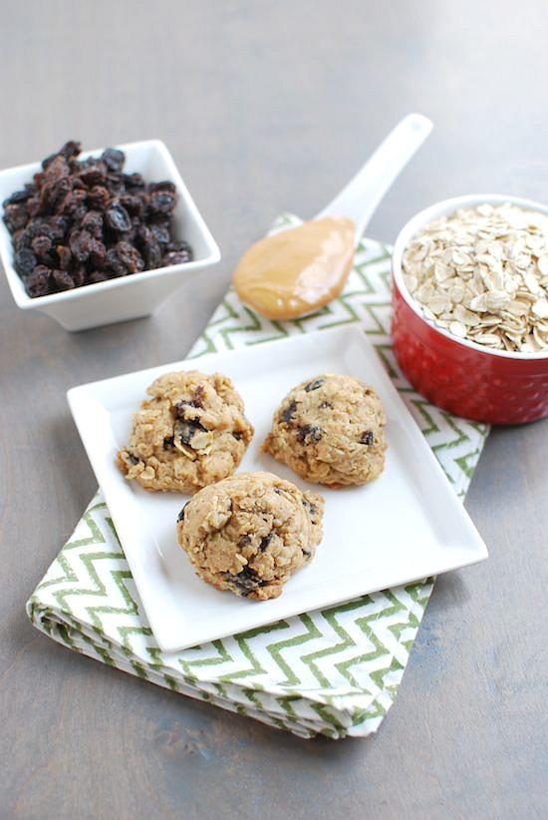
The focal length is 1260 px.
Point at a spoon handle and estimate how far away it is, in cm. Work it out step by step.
Location: (379, 173)
Edge pixels: (344, 215), (423, 117)
Size in the image = sqrt((423 - 344)^2 + (215 - 117)^2) = 126 px
Actual size: about 6.2 cm
Depth = focal length * actual size / size in the image = 1260 * 6.2 / 126 = 62.0 cm
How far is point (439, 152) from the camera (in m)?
0.696
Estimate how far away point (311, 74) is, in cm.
74.6
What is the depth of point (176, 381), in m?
0.528
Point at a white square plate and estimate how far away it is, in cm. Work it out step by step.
Location: (352, 519)
Edge pixels: (101, 486), (462, 507)
Size in the image = sqrt((462 - 101)^2 + (507 - 486)^2) = 362 px
Actual size: about 14.8 cm
Depth = focal length * actual size / size in the image = 1260 * 14.8 / 362 = 51.5 cm
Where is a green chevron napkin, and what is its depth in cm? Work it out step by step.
Location: (294, 649)
Edge pixels: (194, 693), (386, 250)
Size in the image = sqrt((386 - 194)^2 + (693 - 250)^2) = 483 px
Actual size: about 18.5 cm
Depth = focal length * actual size / size in the image = 1260 * 18.5 / 483 = 48.3 cm
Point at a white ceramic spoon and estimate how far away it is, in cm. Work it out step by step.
Location: (324, 241)
Edge pixels: (256, 309), (429, 122)
Size in the image = sqrt((429 - 256)^2 + (309 - 122)^2) = 255 px
Actual size: about 12.0 cm
Depth = focal length * actual size / size in the image = 1260 * 12.0 / 255 = 59.3 cm
